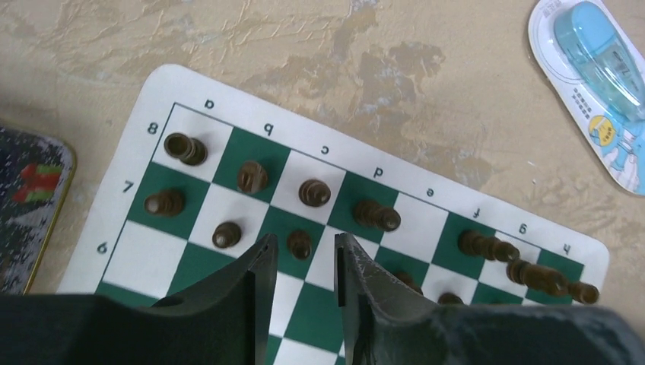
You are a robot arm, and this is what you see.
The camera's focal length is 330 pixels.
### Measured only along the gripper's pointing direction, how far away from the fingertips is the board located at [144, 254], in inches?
about 0.6 in

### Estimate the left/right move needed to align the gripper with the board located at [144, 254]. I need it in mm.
left: 99 mm

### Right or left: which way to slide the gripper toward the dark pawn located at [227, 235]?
left

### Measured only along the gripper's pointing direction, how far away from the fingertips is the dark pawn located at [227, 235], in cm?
about 1.8 cm

